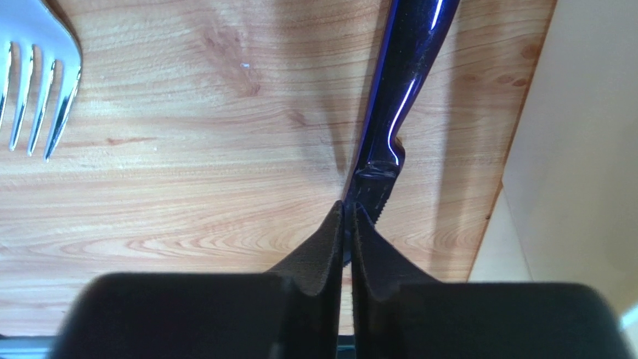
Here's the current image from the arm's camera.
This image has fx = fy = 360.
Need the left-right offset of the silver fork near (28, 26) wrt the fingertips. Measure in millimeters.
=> 92 mm to the left
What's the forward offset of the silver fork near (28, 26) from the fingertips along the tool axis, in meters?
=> 0.014 m
